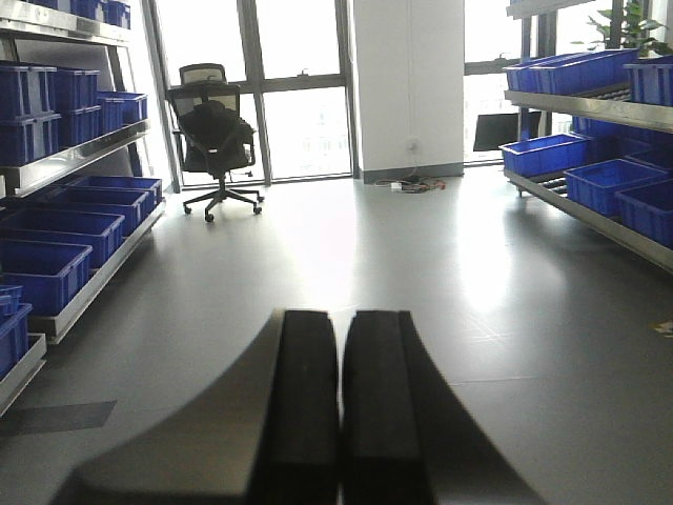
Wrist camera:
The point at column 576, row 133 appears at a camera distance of 3.64 m.
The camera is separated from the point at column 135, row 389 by 1.81 m.
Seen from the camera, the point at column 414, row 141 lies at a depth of 4.52 m.
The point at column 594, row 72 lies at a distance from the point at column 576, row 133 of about 0.88 m.
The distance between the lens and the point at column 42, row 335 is 1.77 m.
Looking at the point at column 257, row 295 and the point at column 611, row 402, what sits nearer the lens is the point at column 611, row 402.
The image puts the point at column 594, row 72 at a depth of 2.84 m.
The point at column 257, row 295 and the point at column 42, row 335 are 0.95 m apart.
